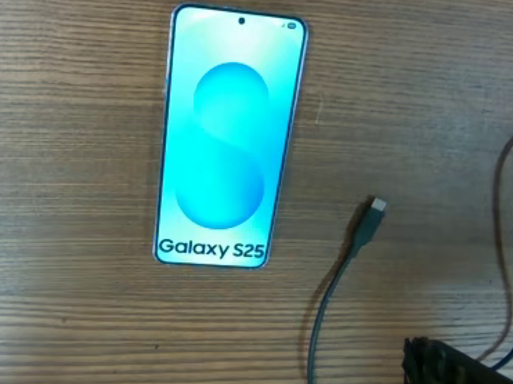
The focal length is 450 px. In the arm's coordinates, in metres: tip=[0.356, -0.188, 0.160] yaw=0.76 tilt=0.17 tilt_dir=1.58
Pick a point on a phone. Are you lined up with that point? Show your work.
Phone: at (230, 138)
Spot straight below the gripper: (170, 165)
Offset right in the picture ≈ 0.032 m
Offset up in the picture ≈ 0.015 m
Picture right, in the arm's axes = (cos(yaw), sin(yaw)) = (cos(0.76), sin(0.76)) = (0.725, 0.689)
Picture up, in the arm's axes = (-sin(yaw), cos(yaw)) = (-0.689, 0.725)
Move = offset right × picture right + offset up × picture up = 0.032 × (0.725, 0.689) + 0.015 × (-0.689, 0.725) = (0.013, 0.033) m
Goal = tip + move = (0.356, -0.188) + (0.013, 0.033) = (0.369, -0.155) m
Length of the move = √(0.013² + 0.033²) = 0.035 m
Lined up (within 0.02 m)? 0.035 ≥ 0.02, so no
